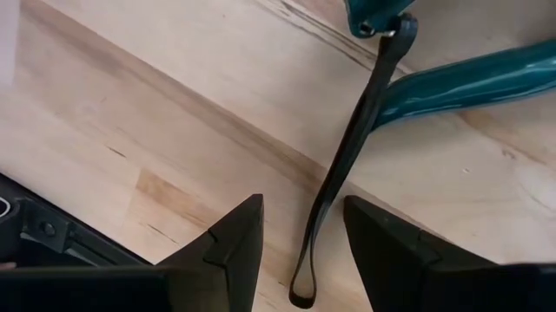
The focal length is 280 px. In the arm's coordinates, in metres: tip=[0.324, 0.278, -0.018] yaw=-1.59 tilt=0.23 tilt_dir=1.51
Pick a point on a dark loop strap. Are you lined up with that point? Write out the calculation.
Dark loop strap: pixel (342, 173)
Where the gripper would land: (310, 204)
Gap right in the picture ~ 0.012 m
Gap up in the picture ~ 0.017 m
Picture right, in the arm's axes = (cos(yaw), sin(yaw)) = (cos(-1.59), sin(-1.59)) = (-0.019, -1.000)
Picture up, in the arm's axes = (-sin(yaw), cos(yaw)) = (1.000, -0.019)
Move = gap right * picture right + gap up * picture up = 0.012 * (-0.019, -1.000) + 0.017 * (1.000, -0.019) = (0.017, -0.012) m
Target = tip + move = (0.324, 0.278) + (0.017, -0.012) = (0.341, 0.266) m
Distance to move = sqrt(0.017**2 + (-0.012)**2) = 0.021 m
Lined up (within 0.02 m)? 0.021 >= 0.02, so no
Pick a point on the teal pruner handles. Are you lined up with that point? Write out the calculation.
Teal pruner handles: pixel (470, 78)
Where the gripper would land: (310, 204)
Gap right in the picture ~ 0.044 m
Gap up in the picture ~ 0.049 m
Picture right, in the arm's axes = (cos(yaw), sin(yaw)) = (cos(-1.59), sin(-1.59)) = (-0.019, -1.000)
Picture up, in the arm's axes = (-sin(yaw), cos(yaw)) = (1.000, -0.019)
Move = gap right * picture right + gap up * picture up = 0.044 * (-0.019, -1.000) + 0.049 * (1.000, -0.019) = (0.048, -0.045) m
Target = tip + move = (0.324, 0.278) + (0.048, -0.045) = (0.372, 0.233) m
Distance to move = sqrt(0.048**2 + (-0.045)**2) = 0.066 m
Lined up (within 0.02 m)? 0.066 >= 0.02, so no
